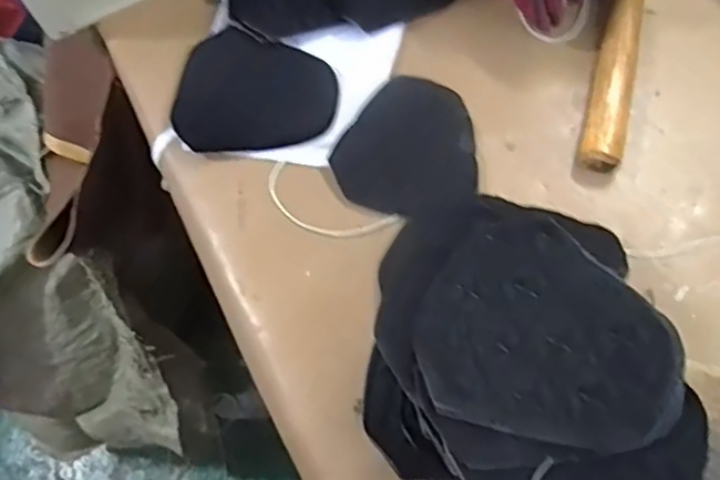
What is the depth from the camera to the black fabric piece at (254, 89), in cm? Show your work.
Opposite edges: (175, 92), (339, 91)
Actual size parallel to the image plane: about 11.5 cm
Apparent size = sqrt((339 - 175)^2 + (92 - 91)^2) = 164 px
Focal length: about 640 px
Depth = focal length * actual size / apparent size = 640 * 11.5 / 164 = 44.9 cm
